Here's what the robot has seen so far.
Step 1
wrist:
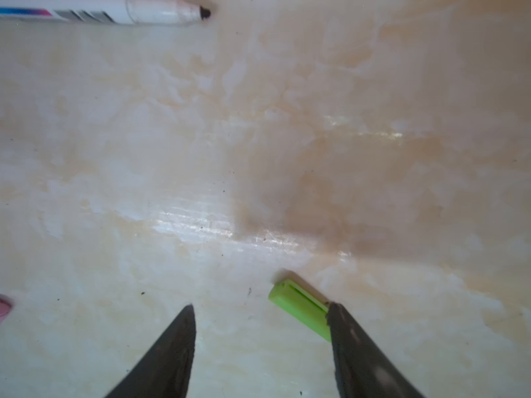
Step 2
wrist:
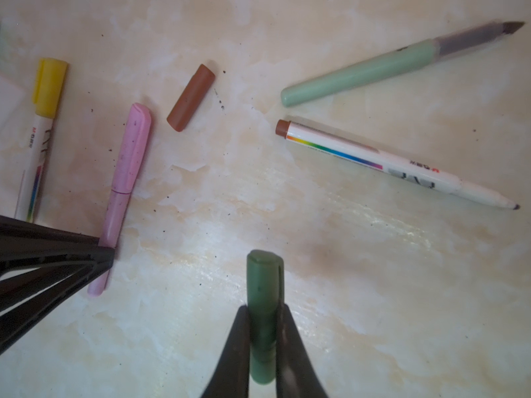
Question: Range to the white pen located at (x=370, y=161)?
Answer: 123 mm

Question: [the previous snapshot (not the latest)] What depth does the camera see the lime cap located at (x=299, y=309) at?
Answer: 122 mm

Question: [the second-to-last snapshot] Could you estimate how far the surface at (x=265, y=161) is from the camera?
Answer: 107 mm

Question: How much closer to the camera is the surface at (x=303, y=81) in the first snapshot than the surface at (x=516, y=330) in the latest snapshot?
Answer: 32 mm

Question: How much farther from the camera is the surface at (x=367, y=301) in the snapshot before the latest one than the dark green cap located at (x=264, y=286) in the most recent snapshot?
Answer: 39 mm

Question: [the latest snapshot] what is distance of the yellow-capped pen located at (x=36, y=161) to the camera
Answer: 170 mm

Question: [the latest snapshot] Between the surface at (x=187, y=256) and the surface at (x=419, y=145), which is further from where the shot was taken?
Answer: the surface at (x=187, y=256)

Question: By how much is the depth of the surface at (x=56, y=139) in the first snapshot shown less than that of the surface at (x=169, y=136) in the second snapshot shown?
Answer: 36 mm

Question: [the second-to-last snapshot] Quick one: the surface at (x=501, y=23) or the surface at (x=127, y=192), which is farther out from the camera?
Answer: the surface at (x=127, y=192)

